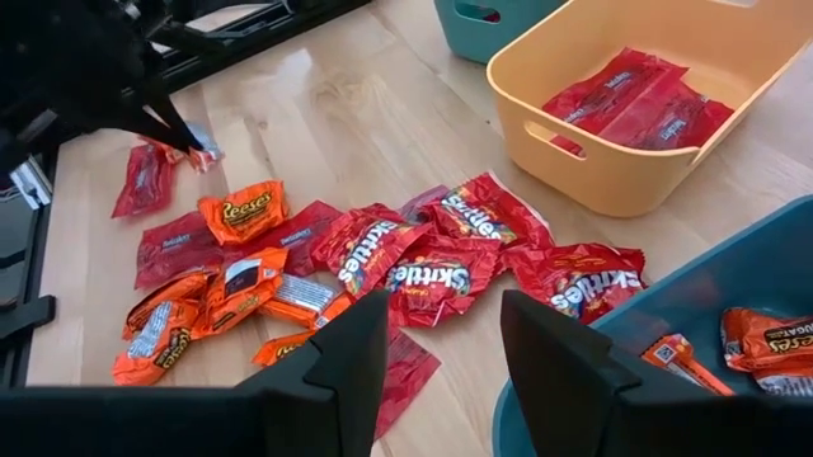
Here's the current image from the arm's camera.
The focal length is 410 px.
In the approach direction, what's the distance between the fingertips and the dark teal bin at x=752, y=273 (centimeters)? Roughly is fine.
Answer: 9 centimeters
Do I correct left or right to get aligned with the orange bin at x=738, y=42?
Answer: right
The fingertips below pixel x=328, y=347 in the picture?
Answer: no
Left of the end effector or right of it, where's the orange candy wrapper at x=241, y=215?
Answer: left
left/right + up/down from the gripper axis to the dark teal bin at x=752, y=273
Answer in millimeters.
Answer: 163 millimeters to the right, 37 millimeters down
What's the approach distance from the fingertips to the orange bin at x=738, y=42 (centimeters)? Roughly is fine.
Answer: 25 centimeters
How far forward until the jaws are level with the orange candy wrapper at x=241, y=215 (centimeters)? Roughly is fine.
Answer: 23 centimeters
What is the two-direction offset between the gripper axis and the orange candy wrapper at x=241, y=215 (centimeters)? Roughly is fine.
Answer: 15 centimeters to the left, 5 centimeters down
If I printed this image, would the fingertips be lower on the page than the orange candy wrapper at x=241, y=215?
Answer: yes
